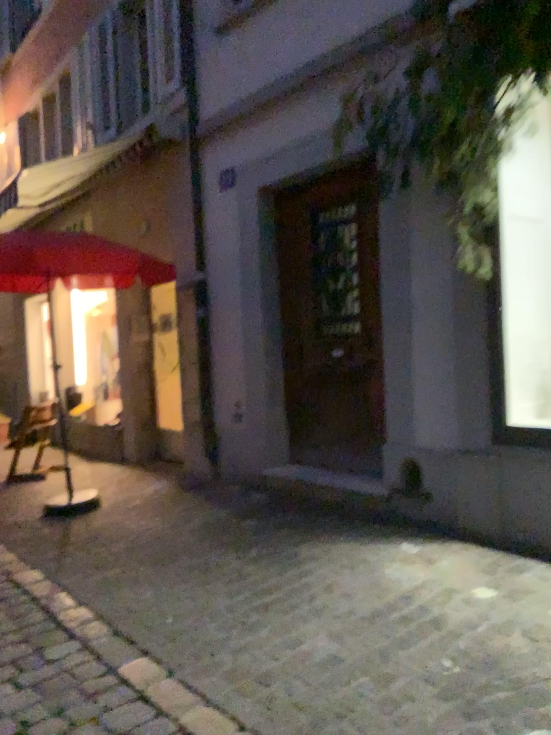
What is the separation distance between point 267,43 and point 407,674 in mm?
4383

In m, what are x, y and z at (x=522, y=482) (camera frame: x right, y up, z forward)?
(1.32, -0.65, 3.27)

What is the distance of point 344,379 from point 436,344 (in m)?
1.02

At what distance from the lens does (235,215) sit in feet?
16.4

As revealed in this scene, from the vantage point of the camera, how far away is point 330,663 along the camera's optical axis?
234cm

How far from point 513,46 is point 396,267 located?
4.43 feet

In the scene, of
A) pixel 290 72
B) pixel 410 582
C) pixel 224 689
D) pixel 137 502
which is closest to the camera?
pixel 224 689

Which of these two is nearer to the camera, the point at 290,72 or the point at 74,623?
the point at 74,623

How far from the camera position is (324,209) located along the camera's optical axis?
460cm

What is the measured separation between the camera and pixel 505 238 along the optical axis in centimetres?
368

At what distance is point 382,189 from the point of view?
12.5 feet

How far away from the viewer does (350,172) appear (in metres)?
4.41

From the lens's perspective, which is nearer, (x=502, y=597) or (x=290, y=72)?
(x=502, y=597)

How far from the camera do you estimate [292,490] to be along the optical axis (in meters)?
4.59

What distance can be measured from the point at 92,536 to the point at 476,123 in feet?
11.0

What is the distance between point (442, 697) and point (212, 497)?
2790 mm

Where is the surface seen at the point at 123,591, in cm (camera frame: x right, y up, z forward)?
(-77, -118, 313)

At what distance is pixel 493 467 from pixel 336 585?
3.70ft

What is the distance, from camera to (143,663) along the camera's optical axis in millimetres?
2449

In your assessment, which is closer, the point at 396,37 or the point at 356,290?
the point at 396,37

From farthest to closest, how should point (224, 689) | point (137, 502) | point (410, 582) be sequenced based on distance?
point (137, 502) → point (410, 582) → point (224, 689)

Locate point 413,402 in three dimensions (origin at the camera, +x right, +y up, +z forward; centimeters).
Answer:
(86, -26, 379)

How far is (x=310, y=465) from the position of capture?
479 centimetres
